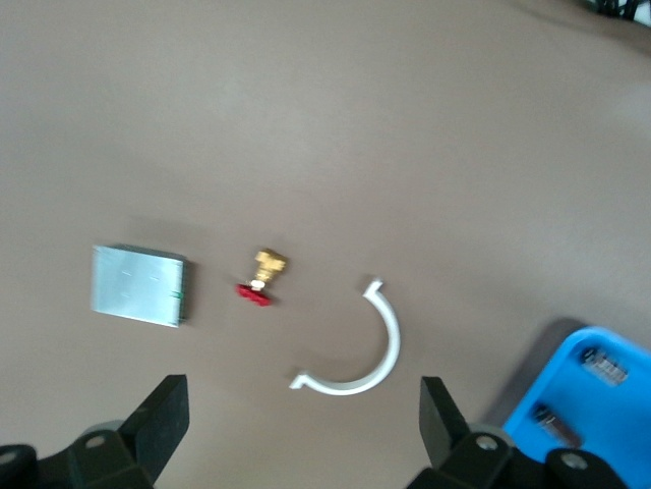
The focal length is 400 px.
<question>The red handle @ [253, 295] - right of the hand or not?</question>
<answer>No</answer>
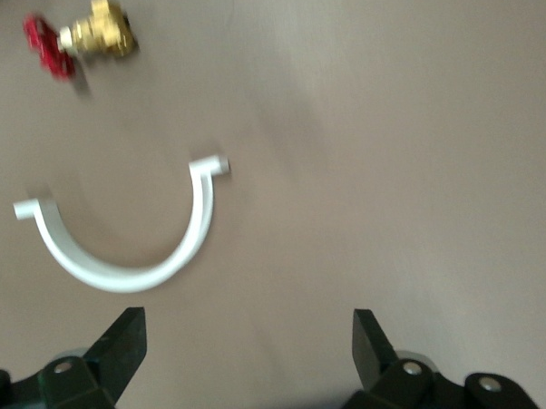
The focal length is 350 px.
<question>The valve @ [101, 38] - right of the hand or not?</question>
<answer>No</answer>
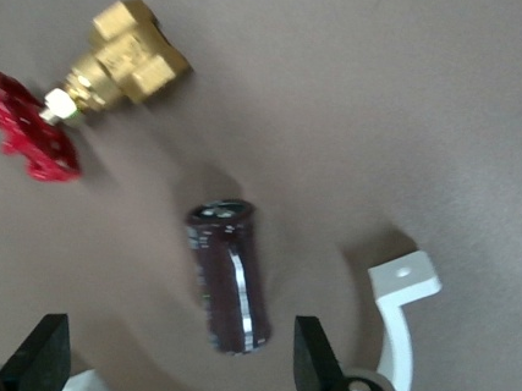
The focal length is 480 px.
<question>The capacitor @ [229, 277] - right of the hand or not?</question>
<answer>Yes</answer>
